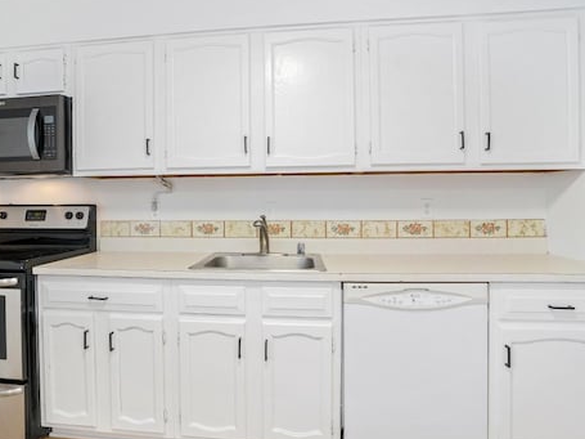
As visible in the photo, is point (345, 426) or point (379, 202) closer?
point (345, 426)

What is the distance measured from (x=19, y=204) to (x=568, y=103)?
10.1ft

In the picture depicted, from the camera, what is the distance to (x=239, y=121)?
2.01 m

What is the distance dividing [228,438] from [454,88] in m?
1.93

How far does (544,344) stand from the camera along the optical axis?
1.77 metres

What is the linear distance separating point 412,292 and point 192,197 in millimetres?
1340

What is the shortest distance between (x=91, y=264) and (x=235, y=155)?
90cm

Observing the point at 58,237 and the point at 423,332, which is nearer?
the point at 423,332

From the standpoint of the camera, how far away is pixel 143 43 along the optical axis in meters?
2.02

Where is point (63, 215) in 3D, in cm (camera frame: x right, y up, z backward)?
(-139, 2, -233)

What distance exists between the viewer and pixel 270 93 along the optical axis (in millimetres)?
1992

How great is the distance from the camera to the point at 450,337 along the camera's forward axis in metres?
1.77

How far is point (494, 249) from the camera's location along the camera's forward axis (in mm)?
2331

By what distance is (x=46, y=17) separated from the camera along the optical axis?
2.05m

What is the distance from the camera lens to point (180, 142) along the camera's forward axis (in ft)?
6.66

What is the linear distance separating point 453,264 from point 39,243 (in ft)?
7.69

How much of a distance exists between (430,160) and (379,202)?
1.40ft

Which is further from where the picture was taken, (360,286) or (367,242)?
(367,242)

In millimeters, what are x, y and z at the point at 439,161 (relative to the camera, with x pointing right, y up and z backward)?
(694, 281, -1994)

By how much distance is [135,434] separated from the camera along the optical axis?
6.16 ft

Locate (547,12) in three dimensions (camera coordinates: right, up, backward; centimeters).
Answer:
(117, 96, -195)
